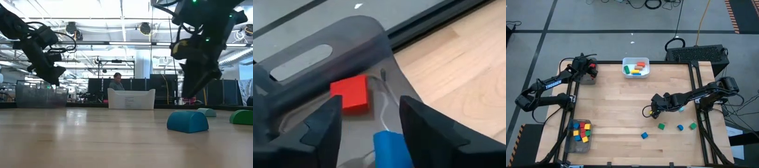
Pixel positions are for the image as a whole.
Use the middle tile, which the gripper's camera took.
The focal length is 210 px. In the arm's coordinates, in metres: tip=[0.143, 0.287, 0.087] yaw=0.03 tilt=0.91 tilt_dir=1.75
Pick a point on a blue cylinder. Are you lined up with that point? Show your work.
Blue cylinder: pixel (391, 153)
Going straight down, the gripper lands at: (380, 137)
Offset right in the image ≈ 0.008 m
Offset up in the image ≈ -0.012 m
Image right, in the arm's axes = (cos(yaw), sin(yaw)) = (cos(0.03), sin(0.03)) = (1.000, 0.030)
Image up, in the arm's axes = (-sin(yaw), cos(yaw)) = (-0.030, 1.000)
Move = offset right × image right + offset up × image up = 0.008 × (1.000, 0.030) + (-0.012) × (-0.030, 1.000) = (0.008, -0.012) m
Target = tip + move = (0.143, 0.287) + (0.008, -0.012) = (0.151, 0.275) m
Distance to move = √(0.008² + (-0.012)²) = 0.014 m
Lined up (within 0.02 m)? 0.014 < 0.02, so yes
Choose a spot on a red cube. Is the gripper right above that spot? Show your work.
Red cube: pixel (351, 93)
Going straight down, the gripper lands at: (380, 137)
Offset right in the image ≈ -0.024 m
Offset up in the image ≈ 0.042 m
Image right, in the arm's axes = (cos(yaw), sin(yaw)) = (cos(0.03), sin(0.03)) = (1.000, 0.030)
Image up, in the arm's axes = (-sin(yaw), cos(yaw)) = (-0.030, 1.000)
Move = offset right × image right + offset up × image up = -0.024 × (1.000, 0.030) + 0.042 × (-0.030, 1.000) = (-0.025, 0.041) m
Target = tip + move = (0.143, 0.287) + (-0.025, 0.041) = (0.118, 0.328) m
Distance to move = √((-0.025)² + 0.041²) = 0.048 m
Lined up (within 0.02 m)? 0.048 ≥ 0.02, so no
